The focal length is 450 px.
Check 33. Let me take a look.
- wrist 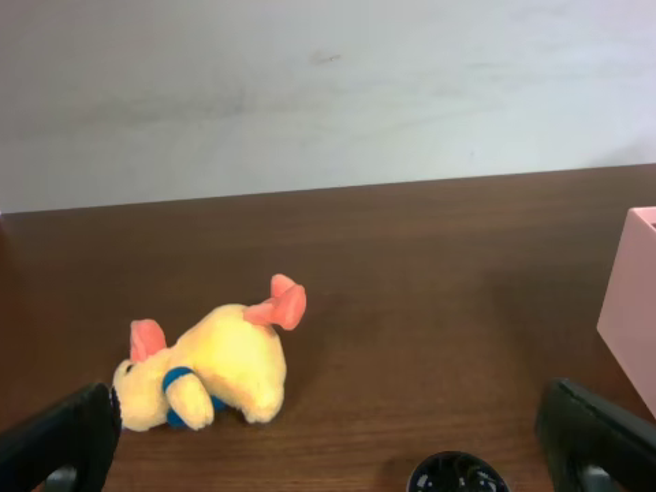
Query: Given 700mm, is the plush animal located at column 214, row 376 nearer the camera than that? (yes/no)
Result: Yes.
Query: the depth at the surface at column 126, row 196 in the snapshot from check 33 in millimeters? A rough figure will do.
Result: 645mm.
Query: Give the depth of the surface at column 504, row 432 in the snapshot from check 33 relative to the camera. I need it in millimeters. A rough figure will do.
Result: 270mm.
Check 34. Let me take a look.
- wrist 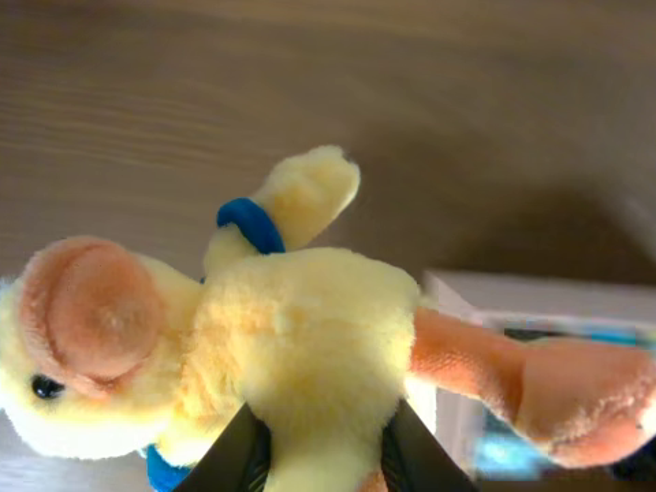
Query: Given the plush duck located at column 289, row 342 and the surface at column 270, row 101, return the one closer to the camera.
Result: The plush duck located at column 289, row 342.
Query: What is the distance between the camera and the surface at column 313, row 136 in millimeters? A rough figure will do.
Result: 298mm.
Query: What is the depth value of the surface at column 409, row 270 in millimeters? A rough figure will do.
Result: 310mm.
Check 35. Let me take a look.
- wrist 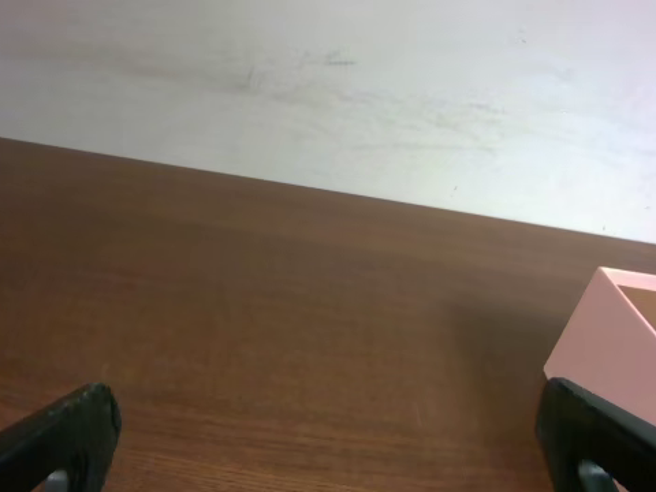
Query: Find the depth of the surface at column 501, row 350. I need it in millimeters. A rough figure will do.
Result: 380mm.
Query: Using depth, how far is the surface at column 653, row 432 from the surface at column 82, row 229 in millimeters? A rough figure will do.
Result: 494mm.
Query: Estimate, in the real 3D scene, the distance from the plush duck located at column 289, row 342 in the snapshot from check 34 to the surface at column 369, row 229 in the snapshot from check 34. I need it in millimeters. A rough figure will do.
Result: 226mm.
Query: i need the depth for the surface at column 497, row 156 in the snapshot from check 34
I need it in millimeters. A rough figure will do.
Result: 300mm.
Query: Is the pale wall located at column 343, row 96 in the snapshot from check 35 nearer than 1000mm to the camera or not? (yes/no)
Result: Yes.
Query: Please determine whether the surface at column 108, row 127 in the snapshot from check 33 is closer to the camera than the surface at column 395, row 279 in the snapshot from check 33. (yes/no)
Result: No.
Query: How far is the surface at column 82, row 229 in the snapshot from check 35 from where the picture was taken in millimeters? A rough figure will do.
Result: 455mm.
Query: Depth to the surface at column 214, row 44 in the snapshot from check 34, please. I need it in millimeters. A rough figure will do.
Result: 291mm.
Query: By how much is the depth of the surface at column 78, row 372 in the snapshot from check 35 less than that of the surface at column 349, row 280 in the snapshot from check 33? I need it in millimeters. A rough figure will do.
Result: 126mm.
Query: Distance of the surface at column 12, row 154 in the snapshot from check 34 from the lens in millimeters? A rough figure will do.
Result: 300mm.
